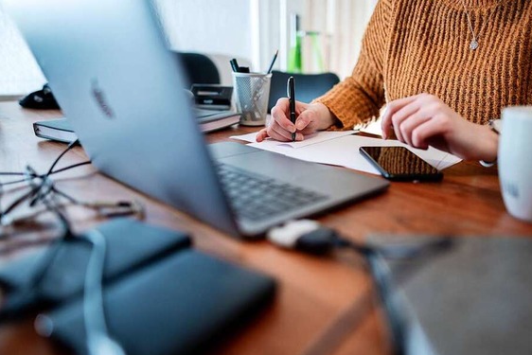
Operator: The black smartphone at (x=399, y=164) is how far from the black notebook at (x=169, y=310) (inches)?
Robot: 16.1
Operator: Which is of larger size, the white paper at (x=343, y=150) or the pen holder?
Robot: white paper
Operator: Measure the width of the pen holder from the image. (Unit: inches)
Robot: 2.7
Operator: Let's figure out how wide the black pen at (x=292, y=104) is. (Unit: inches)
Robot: 0.4
